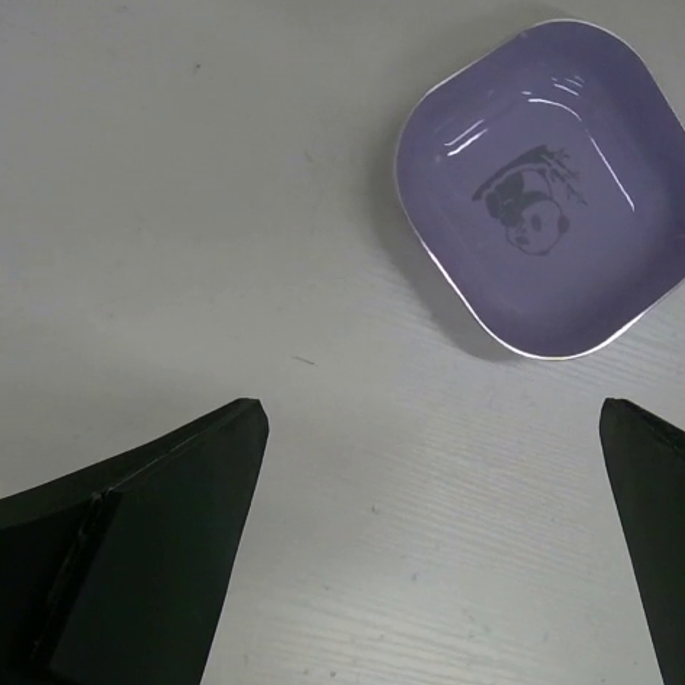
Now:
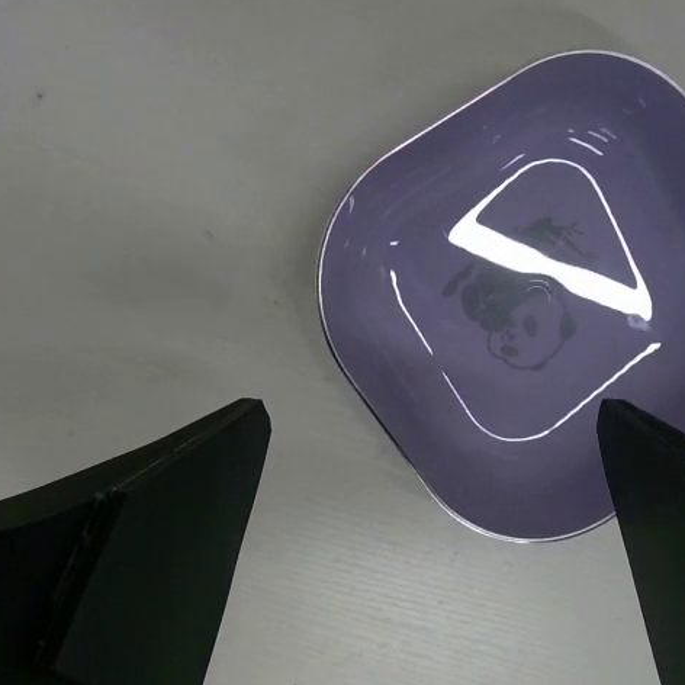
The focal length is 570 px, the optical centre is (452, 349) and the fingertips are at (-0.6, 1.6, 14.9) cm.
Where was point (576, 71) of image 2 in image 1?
[555, 35]
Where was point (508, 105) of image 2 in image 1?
[509, 60]
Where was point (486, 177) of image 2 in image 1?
[498, 113]
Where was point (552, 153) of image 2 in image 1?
[543, 95]
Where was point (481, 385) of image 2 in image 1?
[502, 265]
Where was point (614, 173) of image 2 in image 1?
[588, 109]
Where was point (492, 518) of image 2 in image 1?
[519, 344]
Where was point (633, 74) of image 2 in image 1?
[595, 36]
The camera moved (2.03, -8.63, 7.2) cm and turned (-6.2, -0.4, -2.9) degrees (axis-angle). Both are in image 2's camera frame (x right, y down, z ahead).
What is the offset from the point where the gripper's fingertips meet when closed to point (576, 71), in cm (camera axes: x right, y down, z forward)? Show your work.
Match in image 1: (555, 35)
Lens distortion: small
Corrected for the turn = (555, 35) rotated by (6.2, 0.4, 2.9) degrees = (585, -45)
Parallax in y = -45 - 71 = -116 px
Pixels from centre = -45 - 349 = -394 px
Depth = (focal length * move down - pixels from centre * move ahead) / parallax = (570 * (-8.63) - (-394) * 7.2) / (-116) = (-4919.1 - (-2836.8)) / (-116) = -2082.3 / (-116) = 18.0 cm
Right of the camera = (x - centre x) * depth / focal length = (576 - 452) * 18.0 / 570 = 3.9 cm
Down from the camera = (y - centre y) * depth / focal length = (71 - 349) * 18.0 / 570 = -8.8 cm
Offset = (right, down, depth) - fingertips = (3.9, -8.8, 18.0) - (-0.6, 1.6, 14.9) = (4.5, -10.4, 3.1) cm
If I closed now, would that point be between the fingertips? no
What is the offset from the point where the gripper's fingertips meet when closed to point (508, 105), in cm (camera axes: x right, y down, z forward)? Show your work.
Match in image 1: (509, 60)
Lens distortion: small
Corrected for the turn = (509, 60) rotated by (6.2, 0.4, 2.9) degrees = (534, -19)
Parallax in y = -19 - 105 = -124 px
Pixels from centre = -19 - 349 = -368 px
Depth = (focal length * move down - pixels from centre * move ahead) / parallax = (570 * (-8.63) - (-368) * 7.2) / (-124) = (-4919.1 - (-2649.6)) / (-124) = -2269.5 / (-124) = 18.3 cm
Right of the camera = (x - centre x) * depth / focal length = (508 - 452) * 18.3 / 570 = 1.8 cm
Down from the camera = (y - centre y) * depth / focal length = (105 - 349) * 18.3 / 570 = -7.8 cm
Offset = (right, down, depth) - fingertips = (1.8, -7.8, 18.3) - (-0.6, 1.6, 14.9) = (2.4, -9.4, 3.4) cm
If I closed now, would that point be between the fingertips? no
